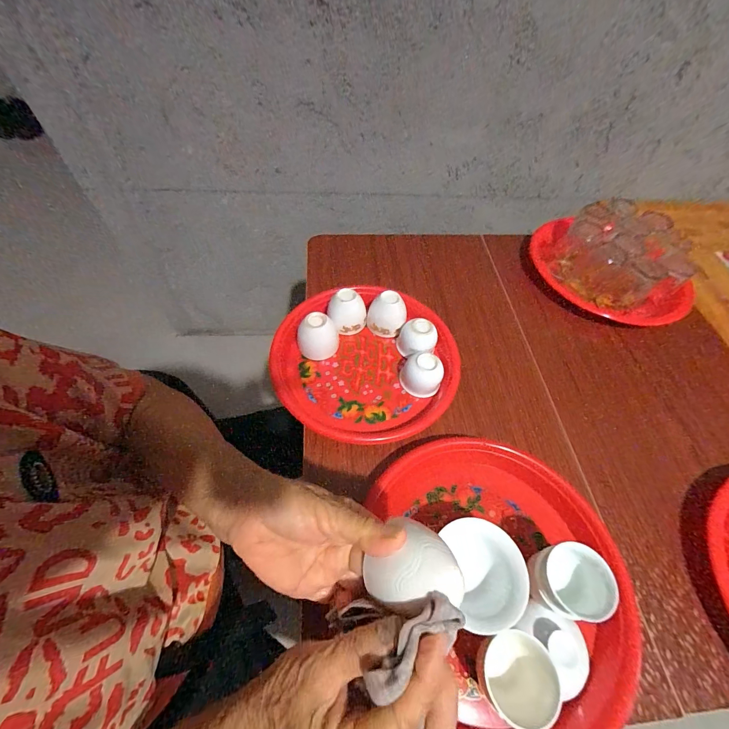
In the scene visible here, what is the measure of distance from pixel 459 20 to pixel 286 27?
0.917 ft

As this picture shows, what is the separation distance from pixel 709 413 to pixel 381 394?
0.461 metres

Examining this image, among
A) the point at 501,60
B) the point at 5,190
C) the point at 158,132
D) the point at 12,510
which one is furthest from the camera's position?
the point at 5,190

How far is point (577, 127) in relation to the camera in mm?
681

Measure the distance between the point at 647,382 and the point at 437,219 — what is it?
1.892ft

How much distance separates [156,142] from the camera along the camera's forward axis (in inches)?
26.22

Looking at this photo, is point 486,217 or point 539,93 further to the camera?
point 486,217

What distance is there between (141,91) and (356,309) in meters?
0.556

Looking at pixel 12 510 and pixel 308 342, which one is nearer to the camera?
pixel 12 510

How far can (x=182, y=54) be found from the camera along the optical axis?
55.8 cm

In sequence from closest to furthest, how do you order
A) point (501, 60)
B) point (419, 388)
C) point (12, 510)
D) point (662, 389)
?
point (12, 510) < point (419, 388) < point (662, 389) < point (501, 60)

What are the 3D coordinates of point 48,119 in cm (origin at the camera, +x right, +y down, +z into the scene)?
(-59.0, -45.8, 63.5)

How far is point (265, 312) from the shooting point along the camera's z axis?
3.565 ft

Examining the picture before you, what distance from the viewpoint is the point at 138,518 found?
0.939 ft

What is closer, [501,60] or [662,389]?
[662,389]

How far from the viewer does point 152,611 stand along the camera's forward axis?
297 mm

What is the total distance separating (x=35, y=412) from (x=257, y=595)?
1.041 ft

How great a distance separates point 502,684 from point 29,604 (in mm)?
346

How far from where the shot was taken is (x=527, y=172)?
75.0 centimetres

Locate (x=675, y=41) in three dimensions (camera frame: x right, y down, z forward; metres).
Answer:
(0.531, -0.553, 0.581)

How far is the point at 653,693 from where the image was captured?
0.971ft

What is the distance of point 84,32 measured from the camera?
0.528m

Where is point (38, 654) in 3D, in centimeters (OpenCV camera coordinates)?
(-18.2, 16.2, 19.0)
